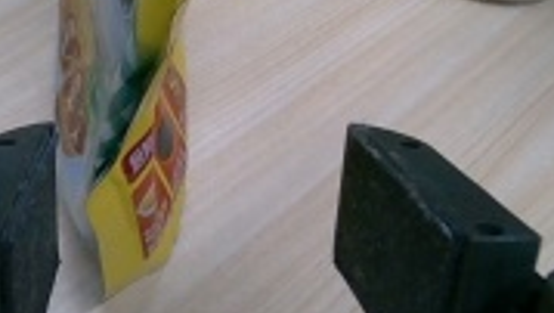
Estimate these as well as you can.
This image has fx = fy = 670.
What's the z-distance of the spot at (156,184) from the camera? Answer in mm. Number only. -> 152
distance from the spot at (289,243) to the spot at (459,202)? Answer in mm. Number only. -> 107
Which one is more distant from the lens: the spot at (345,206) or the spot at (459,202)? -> spot at (345,206)
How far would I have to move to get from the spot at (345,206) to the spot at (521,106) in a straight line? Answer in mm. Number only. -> 160
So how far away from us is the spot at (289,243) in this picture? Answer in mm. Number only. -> 193
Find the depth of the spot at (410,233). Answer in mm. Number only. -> 91
